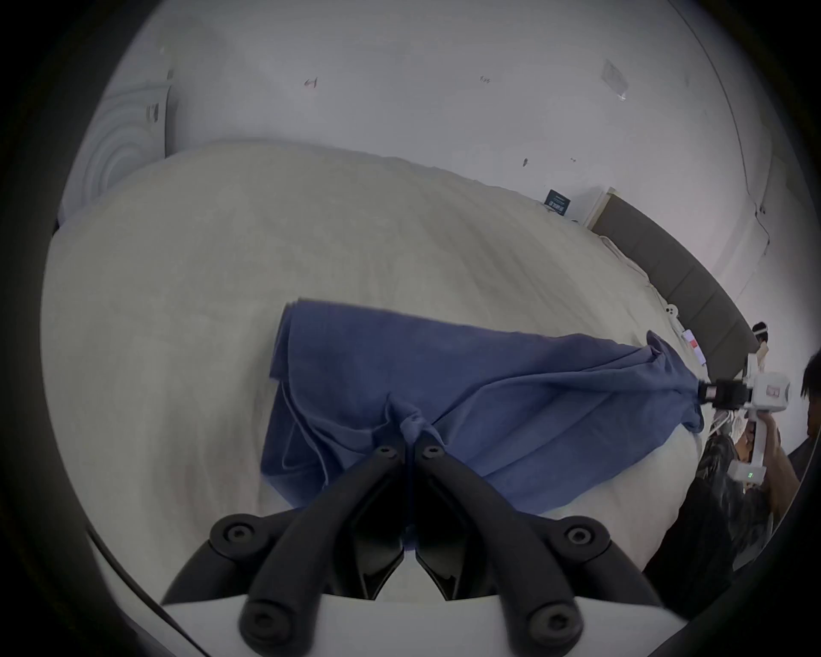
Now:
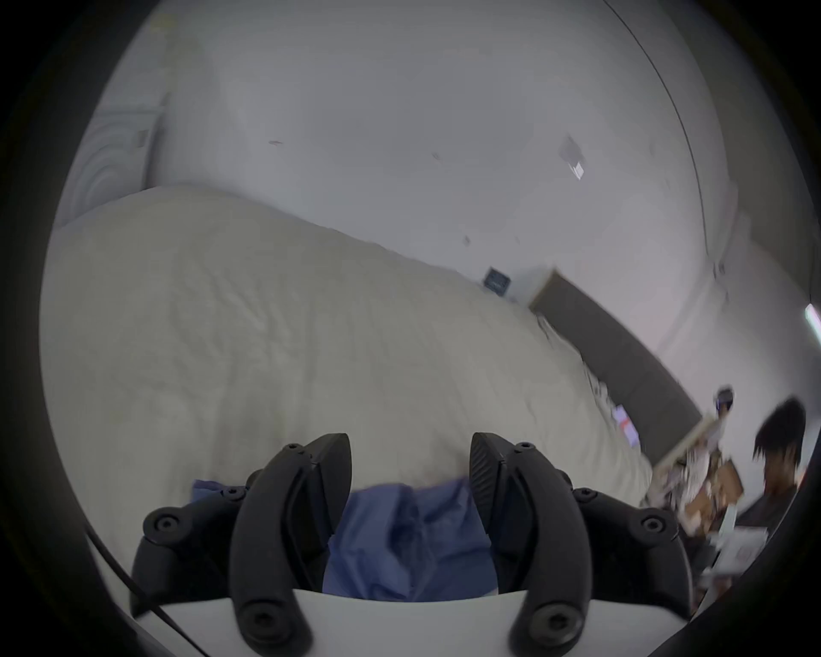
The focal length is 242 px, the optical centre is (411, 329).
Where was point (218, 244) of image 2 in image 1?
[281, 169]
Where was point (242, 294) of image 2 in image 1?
[337, 201]
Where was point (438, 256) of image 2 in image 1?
[499, 178]
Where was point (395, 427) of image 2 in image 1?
[553, 322]
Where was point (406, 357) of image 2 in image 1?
[524, 259]
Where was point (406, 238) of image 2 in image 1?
[464, 161]
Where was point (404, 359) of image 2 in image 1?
[524, 260]
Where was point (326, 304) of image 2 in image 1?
[429, 210]
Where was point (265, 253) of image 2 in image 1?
[338, 172]
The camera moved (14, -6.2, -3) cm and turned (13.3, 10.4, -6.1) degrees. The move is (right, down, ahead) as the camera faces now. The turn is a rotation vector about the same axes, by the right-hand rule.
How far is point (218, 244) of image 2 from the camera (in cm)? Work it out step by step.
Same point in image 1: (281, 169)
Lens distortion: too large to triangulate
Estimated depth ≈ 40.4 cm
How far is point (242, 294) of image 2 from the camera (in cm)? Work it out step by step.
Same point in image 1: (337, 201)
Lens distortion: too large to triangulate
Estimated depth ≈ 34.1 cm
